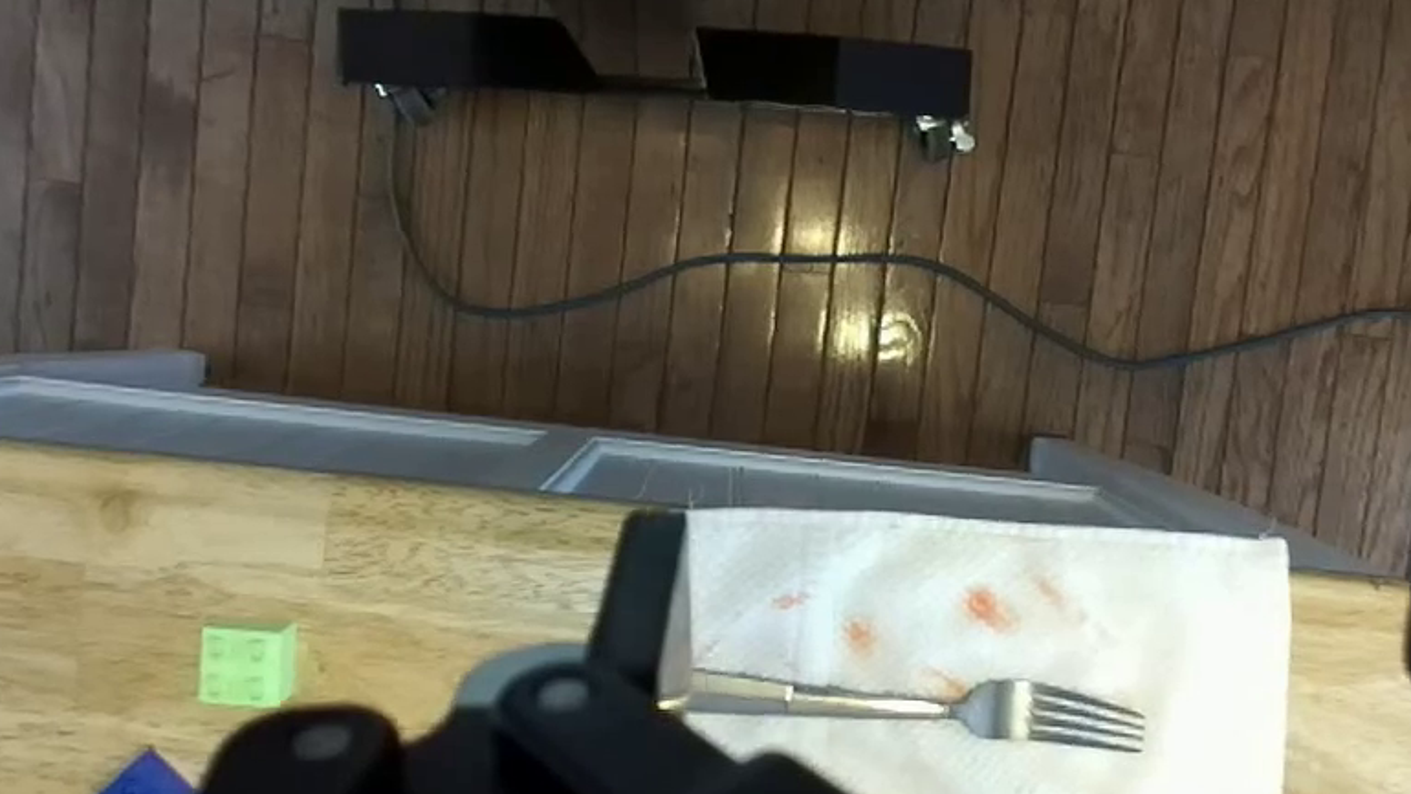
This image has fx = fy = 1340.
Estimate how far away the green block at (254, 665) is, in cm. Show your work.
Real span: about 3.9 cm
Edge pixels: (200, 665), (294, 665)
Span in the image = 294 - 200 = 94 px
Depth = focal length * real span / span in the image = 1340 * 3.9 / 94 = 55.6 cm
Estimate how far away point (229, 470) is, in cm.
56.0
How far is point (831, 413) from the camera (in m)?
1.469
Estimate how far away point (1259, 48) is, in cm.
145.8
